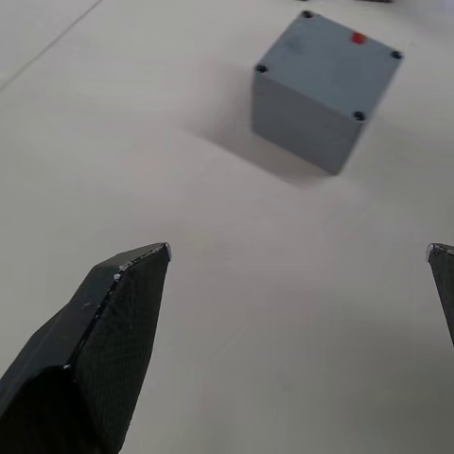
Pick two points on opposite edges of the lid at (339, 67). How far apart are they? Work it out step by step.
True size ≈ 7.6 cm
Edges: (276, 40), (385, 88)
Size in pixels = sqrt((385 - 276)^2 + (88 - 40)^2) = 119 px
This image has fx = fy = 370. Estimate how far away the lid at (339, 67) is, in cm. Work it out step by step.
Distance = focal length * true size / size in pixels = 370 * 7.6 / 119 = 23.6 cm
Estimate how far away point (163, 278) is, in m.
0.10
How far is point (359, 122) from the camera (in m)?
0.22
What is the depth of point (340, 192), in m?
0.27
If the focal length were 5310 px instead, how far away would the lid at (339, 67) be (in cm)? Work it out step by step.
Distance = focal length * true size / size in pixels = 5310 * 7.6 / 119 = 339.1 cm
